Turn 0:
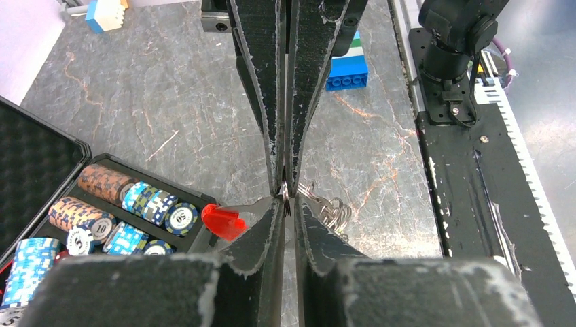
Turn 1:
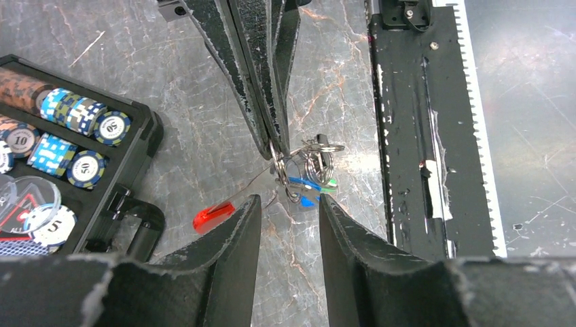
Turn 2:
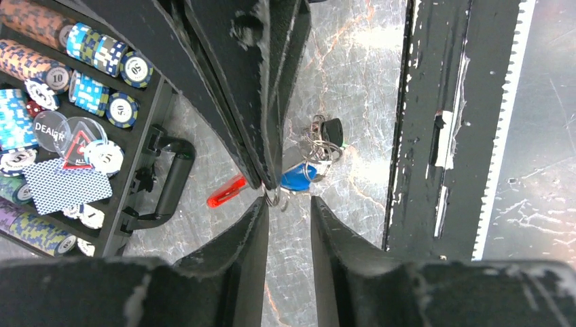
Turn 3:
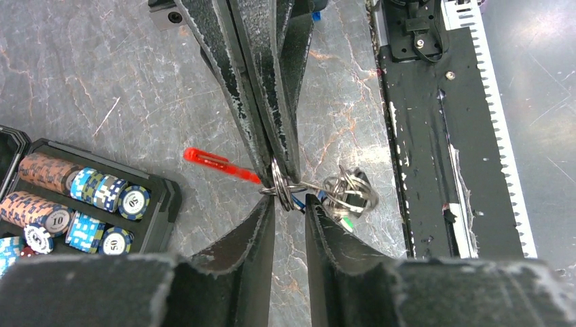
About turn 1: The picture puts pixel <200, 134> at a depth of 37 centimeters.
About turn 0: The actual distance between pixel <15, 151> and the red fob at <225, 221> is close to 38 centimeters.
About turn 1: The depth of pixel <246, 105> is 12 centimeters.
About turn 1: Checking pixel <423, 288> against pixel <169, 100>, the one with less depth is pixel <423, 288>.
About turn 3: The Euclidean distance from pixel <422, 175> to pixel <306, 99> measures 17 centimeters.
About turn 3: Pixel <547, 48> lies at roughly 35 centimeters from the camera.
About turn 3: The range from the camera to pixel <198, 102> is 41 centimeters.
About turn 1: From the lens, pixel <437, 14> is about 40 centimeters away.
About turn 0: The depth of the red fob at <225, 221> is 18 centimeters.
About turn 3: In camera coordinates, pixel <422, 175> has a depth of 35 centimeters.
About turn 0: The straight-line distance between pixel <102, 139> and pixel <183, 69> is 18 centimeters.
